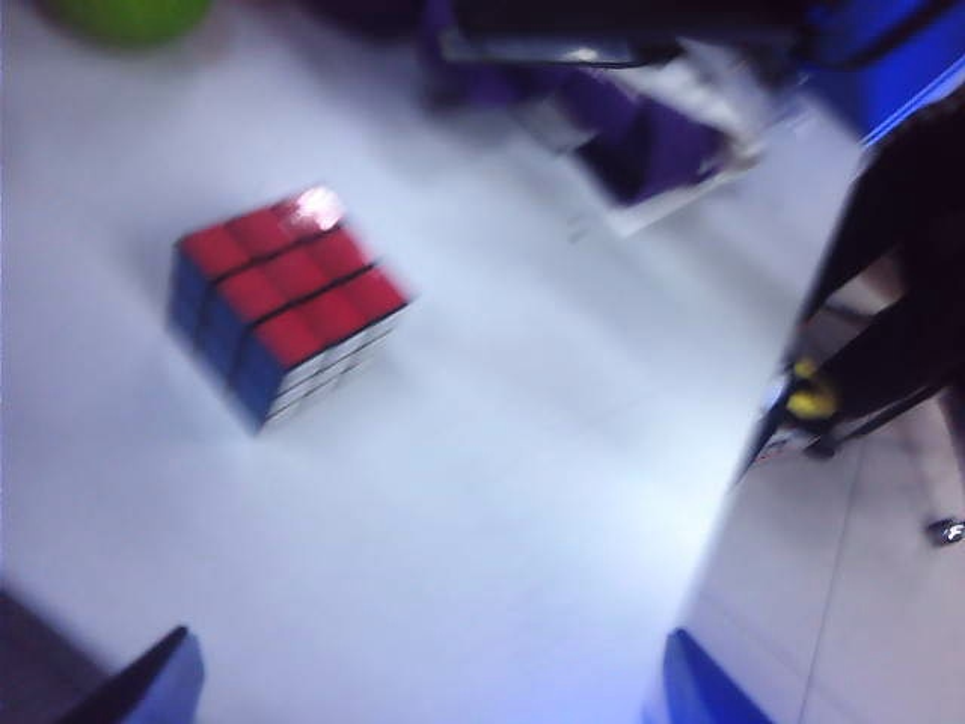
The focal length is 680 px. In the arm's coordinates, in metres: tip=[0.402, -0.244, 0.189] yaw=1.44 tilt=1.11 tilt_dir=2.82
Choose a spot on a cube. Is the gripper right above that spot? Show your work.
Cube: pixel (282, 302)
Where the gripper would land: below the image
Error right in the image ~ -0.028 m
Error up in the image ~ 0.119 m
Image right, in the arm's axes = (cos(yaw), sin(yaw)) = (cos(1.44), sin(1.44)) = (0.130, 0.991)
Image up, in the arm's axes = (-sin(yaw), cos(yaw)) = (-0.991, 0.130)
Move = error right * image right + error up * image up = -0.028 * (0.130, 0.991) + 0.119 * (-0.991, 0.130) = (-0.122, -0.012) m
Goal = tip + move = (0.402, -0.244) + (-0.122, -0.012) = (0.280, -0.256) m
Length of the move = sqrt((-0.122)**2 + (-0.012)**2) = 0.123 m
Lined up (within 0.02 m)? 0.123 >= 0.02, so no
